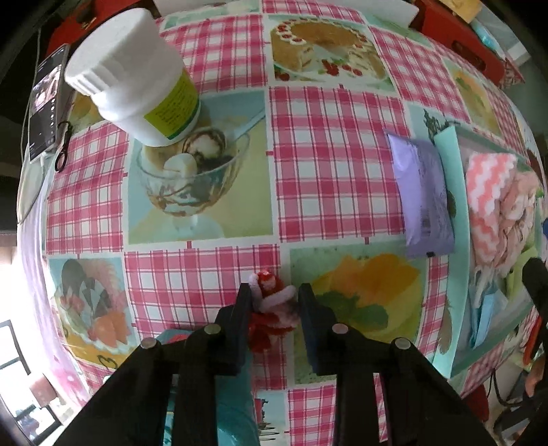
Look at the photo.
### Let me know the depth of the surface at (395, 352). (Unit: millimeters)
The depth is 61 millimeters.

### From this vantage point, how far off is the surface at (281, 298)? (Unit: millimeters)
Its depth is about 113 millimeters.

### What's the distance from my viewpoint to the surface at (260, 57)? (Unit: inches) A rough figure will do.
The surface at (260, 57) sits about 5 inches away.

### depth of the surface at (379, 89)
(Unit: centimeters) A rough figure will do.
Somewhere near 14 centimeters.

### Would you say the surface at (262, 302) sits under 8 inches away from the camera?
yes

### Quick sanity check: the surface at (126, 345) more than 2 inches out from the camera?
yes

